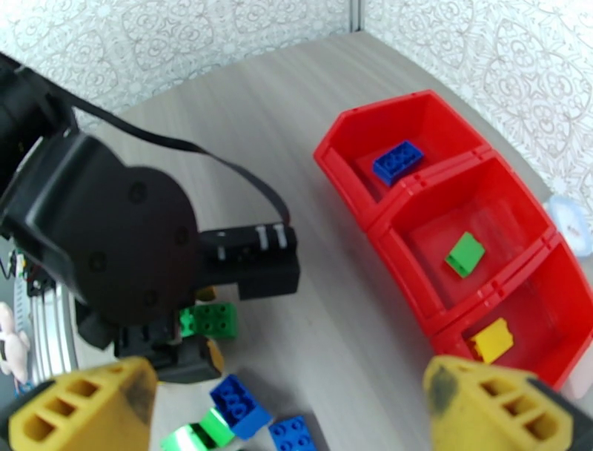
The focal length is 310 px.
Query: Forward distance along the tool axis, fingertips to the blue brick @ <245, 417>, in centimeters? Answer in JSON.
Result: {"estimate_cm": 6.4}
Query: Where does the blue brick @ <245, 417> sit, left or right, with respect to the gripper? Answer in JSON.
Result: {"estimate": "left"}
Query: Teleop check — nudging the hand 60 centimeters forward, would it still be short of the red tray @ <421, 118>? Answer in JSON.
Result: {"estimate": false}
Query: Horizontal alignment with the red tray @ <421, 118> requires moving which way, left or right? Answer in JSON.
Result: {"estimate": "right"}
